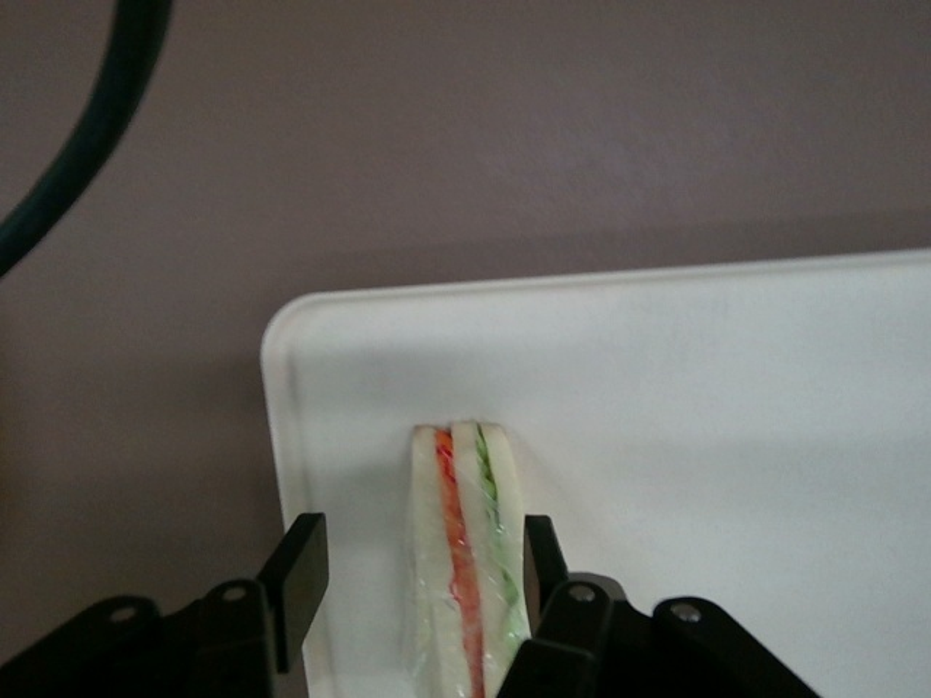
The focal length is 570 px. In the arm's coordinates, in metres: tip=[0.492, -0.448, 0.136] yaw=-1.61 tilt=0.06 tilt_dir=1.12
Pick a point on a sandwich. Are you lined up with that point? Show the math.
Sandwich: pixel (466, 554)
Where the gripper would land: (458, 421)
Gap right in the image ≈ 0.007 m
Gap up in the image ≈ -0.046 m
Image right, in the arm's axes = (cos(yaw), sin(yaw)) = (cos(-1.61), sin(-1.61)) = (-0.039, -0.999)
Image up, in the arm's axes = (-sin(yaw), cos(yaw)) = (0.999, -0.039)
Move = gap right * image right + gap up * image up = 0.007 * (-0.039, -0.999) + (-0.046) * (0.999, -0.039) = (-0.046, -0.005) m
Target = tip + move = (0.492, -0.448) + (-0.046, -0.005) = (0.446, -0.453) m
Length of the move = sqrt((-0.046)^2 + (-0.005)^2) = 0.046 m
Lined up (within 0.02 m)? 0.046 >= 0.02, so no
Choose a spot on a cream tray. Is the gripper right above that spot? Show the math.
Cream tray: pixel (697, 406)
Where the gripper would land: (458, 421)
Gap right in the image ≈ 0.123 m
Gap up in the image ≈ 0.008 m
Image right, in the arm's axes = (cos(yaw), sin(yaw)) = (cos(-1.61), sin(-1.61)) = (-0.039, -0.999)
Image up, in the arm's axes = (-sin(yaw), cos(yaw)) = (0.999, -0.039)
Move = gap right * image right + gap up * image up = 0.123 * (-0.039, -0.999) + 0.008 * (0.999, -0.039) = (0.003, -0.123) m
Target = tip + move = (0.492, -0.448) + (0.003, -0.123) = (0.495, -0.571) m
Length of the move = sqrt(0.003^2 + (-0.123)^2) = 0.123 m
Lined up (within 0.02 m)? 0.123 >= 0.02, so no
